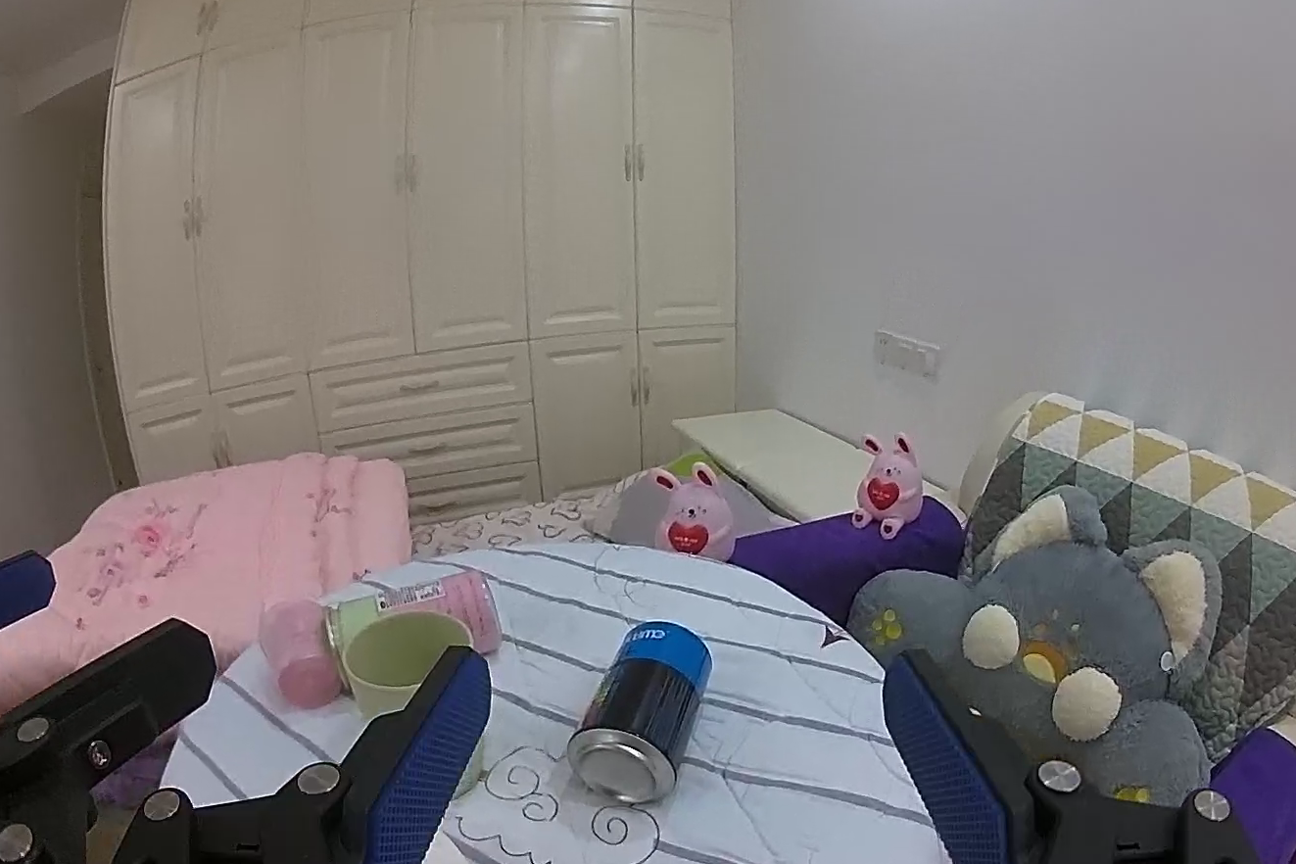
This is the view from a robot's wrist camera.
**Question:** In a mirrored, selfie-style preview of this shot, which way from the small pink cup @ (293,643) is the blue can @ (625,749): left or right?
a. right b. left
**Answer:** b. left

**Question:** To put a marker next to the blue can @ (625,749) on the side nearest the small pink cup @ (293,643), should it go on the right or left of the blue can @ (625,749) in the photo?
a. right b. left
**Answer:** b. left

